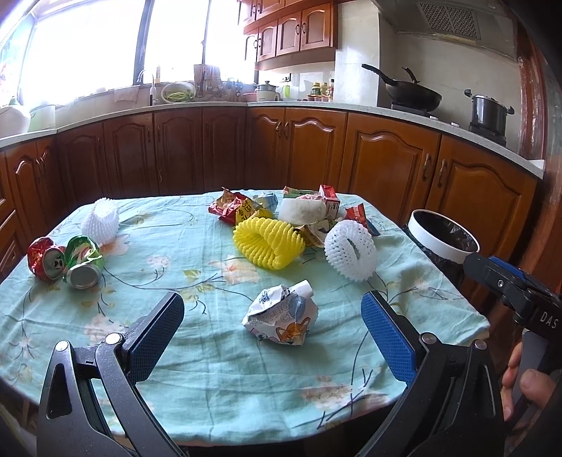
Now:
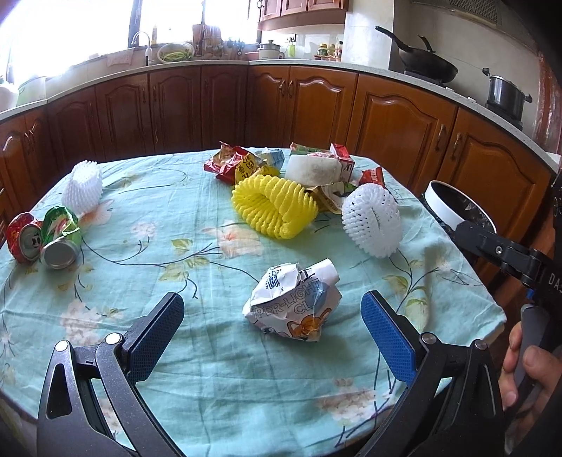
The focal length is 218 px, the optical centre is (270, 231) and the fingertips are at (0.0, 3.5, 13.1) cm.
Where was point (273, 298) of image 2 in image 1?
[265, 310]
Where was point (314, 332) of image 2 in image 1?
[297, 336]
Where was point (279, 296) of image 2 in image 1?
[269, 308]
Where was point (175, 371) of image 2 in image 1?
[187, 369]
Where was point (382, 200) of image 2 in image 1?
[358, 233]
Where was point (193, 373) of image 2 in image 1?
[202, 370]
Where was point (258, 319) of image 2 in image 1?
[253, 327]
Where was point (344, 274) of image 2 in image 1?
[327, 296]
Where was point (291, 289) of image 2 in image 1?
[277, 302]
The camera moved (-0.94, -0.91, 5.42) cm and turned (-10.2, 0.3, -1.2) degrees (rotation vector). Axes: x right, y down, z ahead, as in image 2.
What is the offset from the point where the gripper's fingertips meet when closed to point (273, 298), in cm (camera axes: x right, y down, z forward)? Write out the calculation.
Match in image 1: (265, 310)
Lens distortion: small
With the camera's turn undone = (265, 310) rotated by (10.2, -0.3, 1.2) degrees = (263, 268)
Parallax in y = 268 - 298 = -30 px
Pixels from centre = 268 - 231 = 37 px
Depth = (focal length · move down - pixels from centre · move ahead) / parallax = (218 · (-0.91) - 37 · 5.42) / (-30) = (-198.38 - 200.54) / (-30) = -398.92 / (-30) = 13.3 cm
Right of the camera ≈ 0.2 cm
Down from the camera ≈ 4.3 cm
Offset = (right, down, depth) - fingertips = (0.2, 4.3, 13.3) - (0.0, 3.5, 13.1) = (0.2, 0.8, 0.2) cm
Between the fingers? yes
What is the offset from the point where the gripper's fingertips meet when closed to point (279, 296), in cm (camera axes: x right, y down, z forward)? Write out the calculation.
Match in image 1: (269, 308)
Lens distortion: too large to triangulate
Estimated depth ≈ 14.2 cm
Right of the camera ≈ 0.6 cm
Down from the camera ≈ 4.4 cm
Offset = (right, down, depth) - fingertips = (0.6, 4.4, 14.2) - (0.0, 3.5, 13.1) = (0.6, 0.9, 1.1) cm
Between the fingers? maybe
